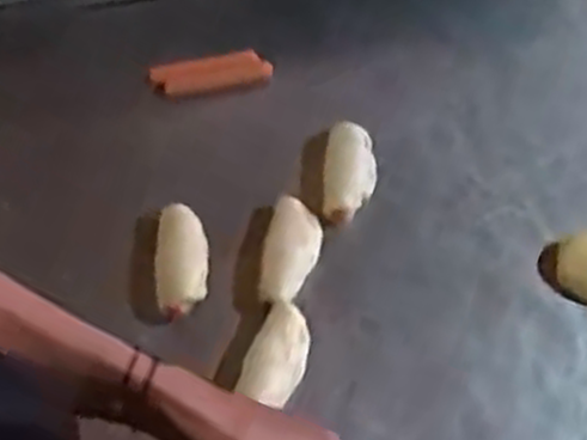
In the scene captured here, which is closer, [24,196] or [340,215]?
[340,215]

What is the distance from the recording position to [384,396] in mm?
706

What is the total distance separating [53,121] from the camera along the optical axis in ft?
2.846

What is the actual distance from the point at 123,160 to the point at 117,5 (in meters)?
0.145

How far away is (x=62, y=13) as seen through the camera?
87.1 centimetres

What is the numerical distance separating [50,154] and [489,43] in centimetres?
42.3

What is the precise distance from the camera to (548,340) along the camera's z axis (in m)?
0.730

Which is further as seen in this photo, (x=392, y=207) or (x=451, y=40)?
(x=451, y=40)

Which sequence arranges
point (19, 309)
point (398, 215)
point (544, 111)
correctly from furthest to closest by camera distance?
point (544, 111), point (398, 215), point (19, 309)

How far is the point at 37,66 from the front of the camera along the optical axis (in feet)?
2.843

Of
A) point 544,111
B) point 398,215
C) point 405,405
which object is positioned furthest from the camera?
point 544,111

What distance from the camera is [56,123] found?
0.867 meters

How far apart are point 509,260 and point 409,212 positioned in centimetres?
9.2

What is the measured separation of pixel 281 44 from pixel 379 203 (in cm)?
19.9

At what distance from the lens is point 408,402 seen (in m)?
0.705

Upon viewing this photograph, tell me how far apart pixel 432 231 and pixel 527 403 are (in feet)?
0.524

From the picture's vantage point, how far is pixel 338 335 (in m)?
0.729

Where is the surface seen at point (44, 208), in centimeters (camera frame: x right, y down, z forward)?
(-22.0, -1.1, 85.2)

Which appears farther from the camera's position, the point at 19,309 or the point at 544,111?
the point at 544,111

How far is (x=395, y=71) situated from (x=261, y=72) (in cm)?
12.9

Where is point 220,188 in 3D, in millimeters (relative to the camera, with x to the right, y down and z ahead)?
(-66, -29, 861)

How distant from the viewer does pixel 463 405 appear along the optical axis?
2.306ft

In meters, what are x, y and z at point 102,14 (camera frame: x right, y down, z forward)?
(-0.177, -0.190, 0.877)
